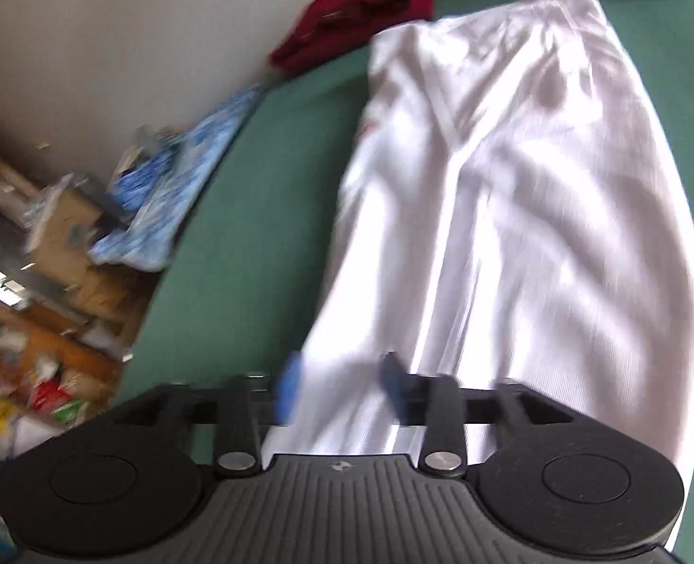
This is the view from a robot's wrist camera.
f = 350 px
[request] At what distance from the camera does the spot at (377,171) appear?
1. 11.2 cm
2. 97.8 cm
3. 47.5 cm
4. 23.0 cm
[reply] 4
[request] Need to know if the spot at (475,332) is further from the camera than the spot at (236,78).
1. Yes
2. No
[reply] 2
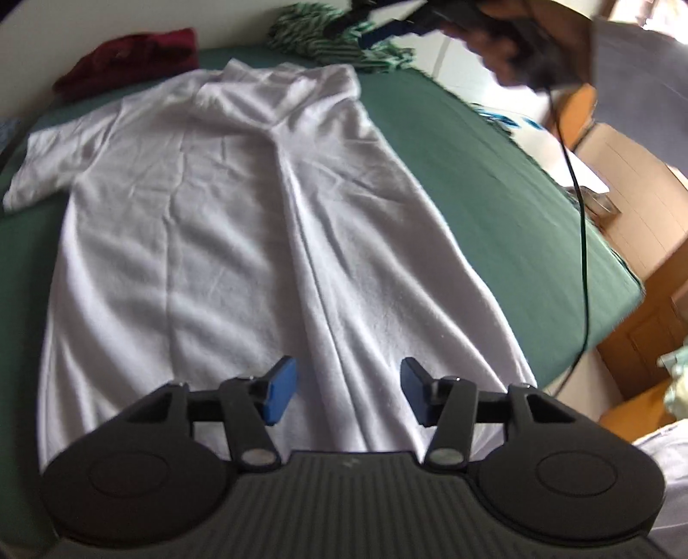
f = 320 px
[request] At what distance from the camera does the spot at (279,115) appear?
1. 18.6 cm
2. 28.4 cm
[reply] 2
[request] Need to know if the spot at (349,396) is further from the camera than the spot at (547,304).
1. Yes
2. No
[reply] 2
